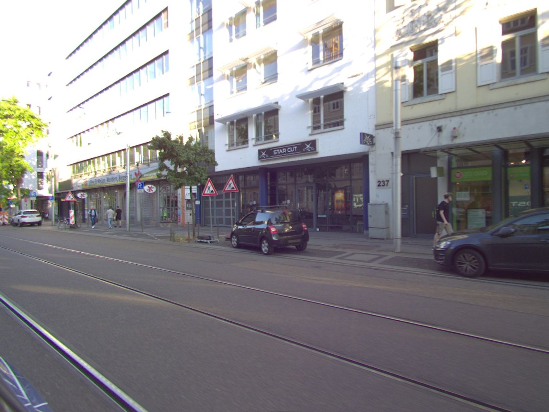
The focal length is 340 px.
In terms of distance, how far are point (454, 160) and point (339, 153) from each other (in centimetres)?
475

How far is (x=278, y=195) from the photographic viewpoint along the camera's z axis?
787 inches

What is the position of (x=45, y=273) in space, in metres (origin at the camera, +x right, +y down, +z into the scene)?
(-5.48, 1.58, 8.37)

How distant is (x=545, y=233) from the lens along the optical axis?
259 inches

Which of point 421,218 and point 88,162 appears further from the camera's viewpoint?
point 88,162

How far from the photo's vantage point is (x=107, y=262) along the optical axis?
32.9 feet

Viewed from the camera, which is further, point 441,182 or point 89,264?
point 441,182

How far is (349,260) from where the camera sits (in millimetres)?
9957

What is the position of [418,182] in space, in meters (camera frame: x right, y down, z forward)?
(5.78, -0.92, 13.56)

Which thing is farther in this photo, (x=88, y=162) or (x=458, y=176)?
(x=88, y=162)

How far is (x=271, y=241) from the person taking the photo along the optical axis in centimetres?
1106

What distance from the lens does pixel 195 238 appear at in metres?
17.2

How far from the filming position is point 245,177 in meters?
21.8

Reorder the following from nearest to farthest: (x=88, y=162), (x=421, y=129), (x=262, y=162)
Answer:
(x=421, y=129)
(x=262, y=162)
(x=88, y=162)

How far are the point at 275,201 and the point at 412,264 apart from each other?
12201 mm

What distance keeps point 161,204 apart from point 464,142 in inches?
876

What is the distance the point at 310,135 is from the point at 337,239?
506 centimetres

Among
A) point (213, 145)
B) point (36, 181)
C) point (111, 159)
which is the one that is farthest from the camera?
point (36, 181)

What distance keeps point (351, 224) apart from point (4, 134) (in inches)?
1704

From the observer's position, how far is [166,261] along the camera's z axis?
10.1 meters

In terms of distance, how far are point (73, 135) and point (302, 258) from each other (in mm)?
38524

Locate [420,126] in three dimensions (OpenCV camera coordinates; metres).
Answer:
(5.57, -2.94, 12.84)

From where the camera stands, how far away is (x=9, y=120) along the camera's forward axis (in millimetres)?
41912
